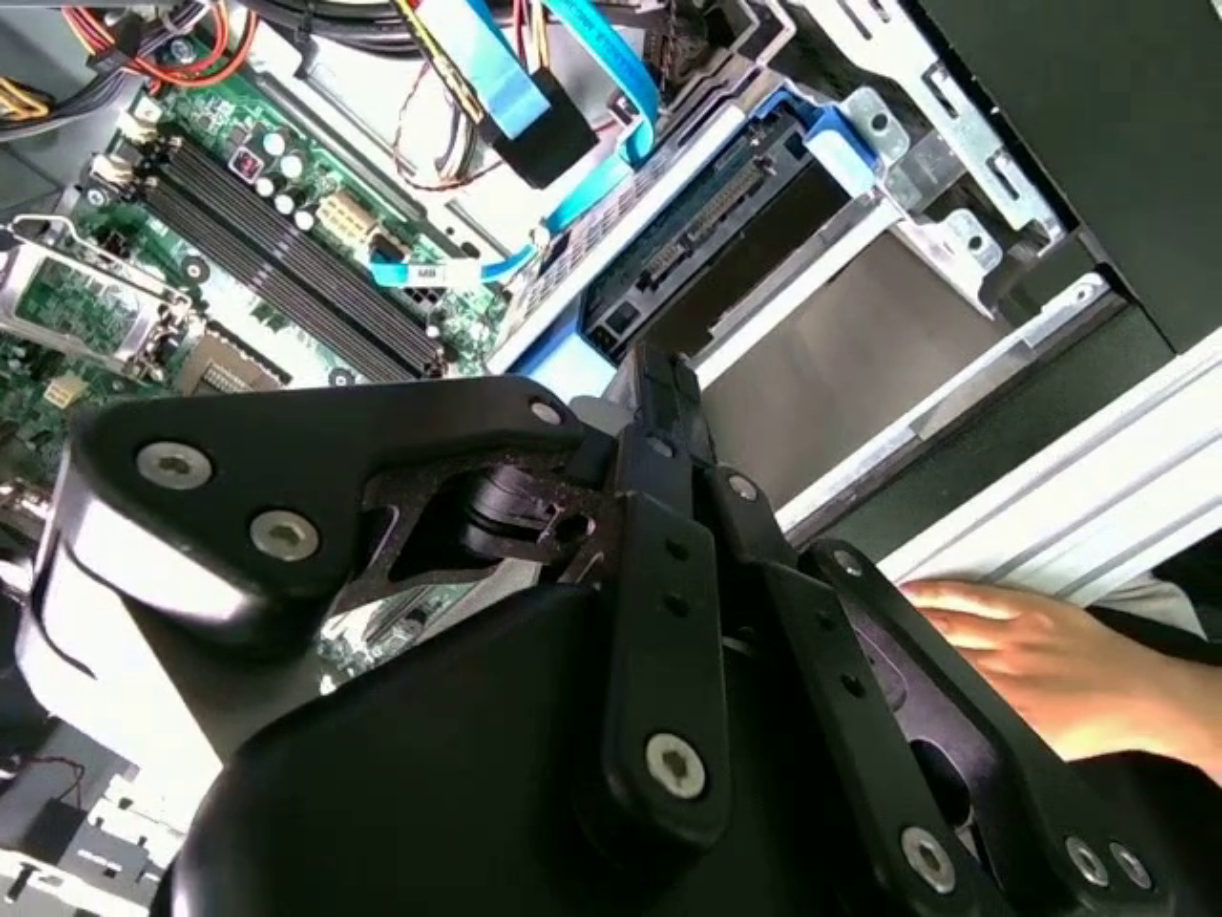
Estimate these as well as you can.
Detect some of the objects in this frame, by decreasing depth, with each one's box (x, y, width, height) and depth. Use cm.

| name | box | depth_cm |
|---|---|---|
| green motherboard | [0, 75, 504, 414] | 33.8 |
| black RAM slot | [143, 183, 271, 199] | 30.2 |
| black RAM slot | [160, 138, 275, 231] | 29.3 |
| black cable bundle | [0, 2, 204, 141] | 27.8 |
| red wire | [63, 4, 195, 84] | 26.7 |

